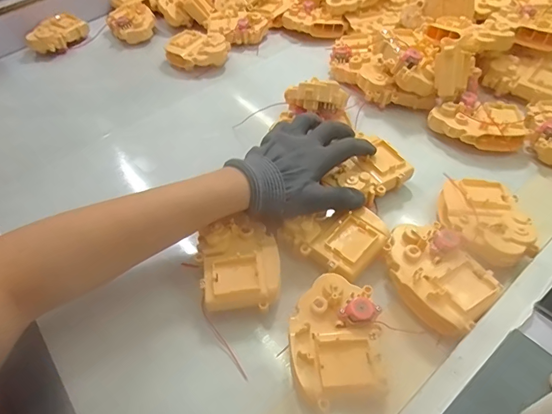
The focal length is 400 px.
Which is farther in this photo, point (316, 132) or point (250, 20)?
point (250, 20)

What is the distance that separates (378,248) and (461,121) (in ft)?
0.671

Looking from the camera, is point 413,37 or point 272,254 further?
point 413,37

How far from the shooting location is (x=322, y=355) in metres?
0.299

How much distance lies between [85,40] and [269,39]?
0.320 metres

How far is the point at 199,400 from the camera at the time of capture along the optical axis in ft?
1.035

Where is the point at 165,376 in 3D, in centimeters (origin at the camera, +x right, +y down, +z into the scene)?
(-9.1, 13.9, 32.7)

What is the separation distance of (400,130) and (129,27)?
0.467 meters

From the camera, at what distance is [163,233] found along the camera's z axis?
13.71 inches

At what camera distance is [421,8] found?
0.583 metres

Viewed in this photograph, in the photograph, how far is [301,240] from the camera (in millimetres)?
367

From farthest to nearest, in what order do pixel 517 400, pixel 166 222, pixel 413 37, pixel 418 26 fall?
pixel 418 26 → pixel 413 37 → pixel 166 222 → pixel 517 400

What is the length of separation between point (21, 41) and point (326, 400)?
2.406 feet

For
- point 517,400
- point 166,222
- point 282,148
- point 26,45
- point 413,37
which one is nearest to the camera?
point 517,400

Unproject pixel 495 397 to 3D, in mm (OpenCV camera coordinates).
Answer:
(126, 109, 232)

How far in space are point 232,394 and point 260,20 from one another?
1.817 ft

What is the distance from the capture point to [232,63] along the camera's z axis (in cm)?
62.3

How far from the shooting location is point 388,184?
41.7cm

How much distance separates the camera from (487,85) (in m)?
0.524

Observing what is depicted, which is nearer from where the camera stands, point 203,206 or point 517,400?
point 517,400

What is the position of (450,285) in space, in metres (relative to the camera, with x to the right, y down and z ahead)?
(0.143, 0.065, 0.333)

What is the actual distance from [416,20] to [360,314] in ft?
1.547

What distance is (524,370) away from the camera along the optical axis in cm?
24.1
